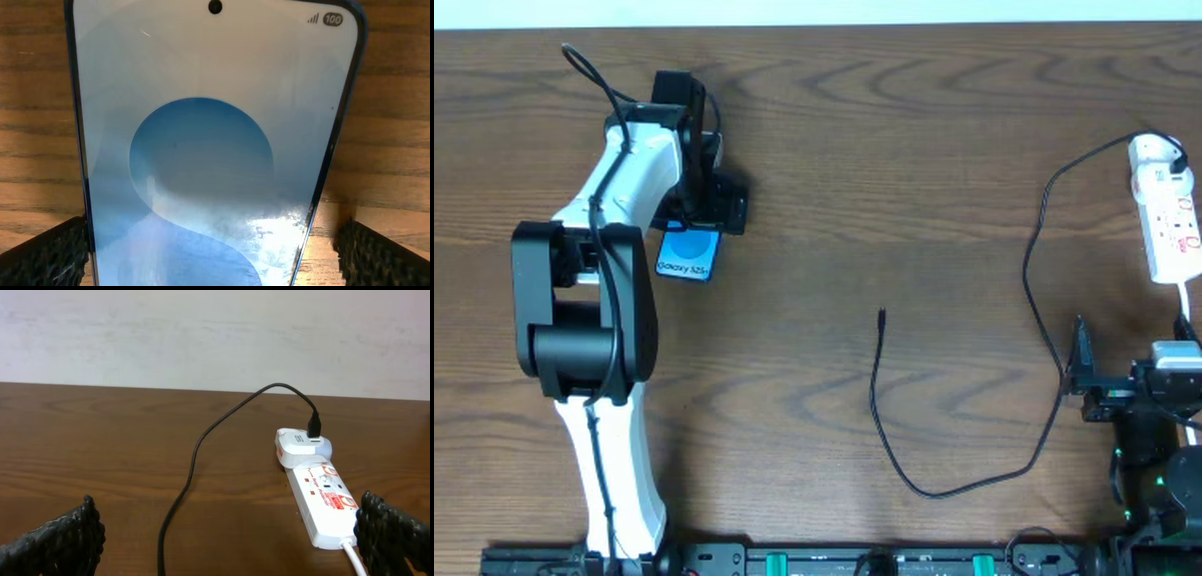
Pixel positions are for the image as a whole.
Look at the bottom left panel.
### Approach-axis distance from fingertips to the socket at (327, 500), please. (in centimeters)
15.9cm.

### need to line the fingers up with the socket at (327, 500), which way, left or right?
Right.

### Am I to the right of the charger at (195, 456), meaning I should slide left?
Yes.

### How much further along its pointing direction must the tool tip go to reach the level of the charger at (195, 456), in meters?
0.262m.

